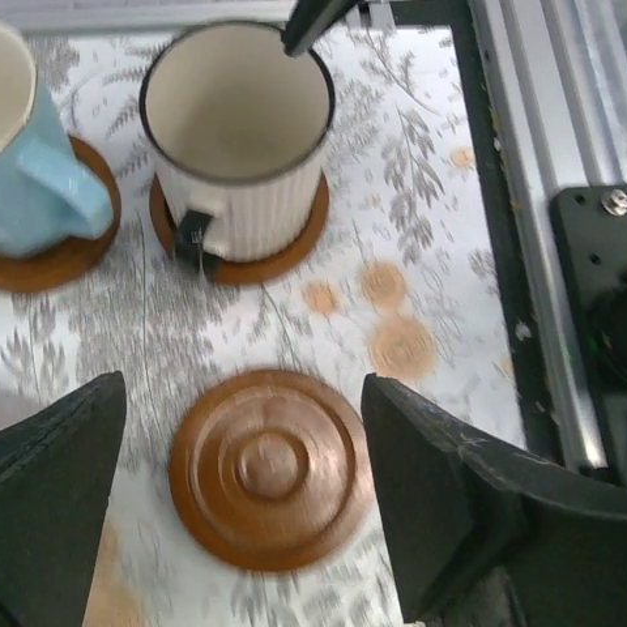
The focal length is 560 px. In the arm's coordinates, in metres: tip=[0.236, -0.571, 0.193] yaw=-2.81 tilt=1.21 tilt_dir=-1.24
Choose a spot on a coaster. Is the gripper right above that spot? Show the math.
Coaster: pixel (269, 466)
Spot straight below the gripper: (244, 454)
Offset right in the image ≈ 0.014 m
Offset up in the image ≈ -0.006 m
Image right, in the arm's axes = (cos(yaw), sin(yaw)) = (cos(-2.81), sin(-2.81)) = (-0.946, -0.326)
Image up, in the arm's axes = (-sin(yaw), cos(yaw)) = (0.326, -0.946)
Move = offset right × image right + offset up × image up = 0.014 × (-0.946, -0.326) + (-0.006) × (0.326, -0.946) = (-0.015, 0.001) m
New position = tip + move = (0.236, -0.571) + (-0.015, 0.001) = (0.221, -0.570) m
Distance to move = √((-0.015)² + 0.001²) = 0.015 m
Lined up (within 0.02 m)? 0.015 < 0.02, so yes
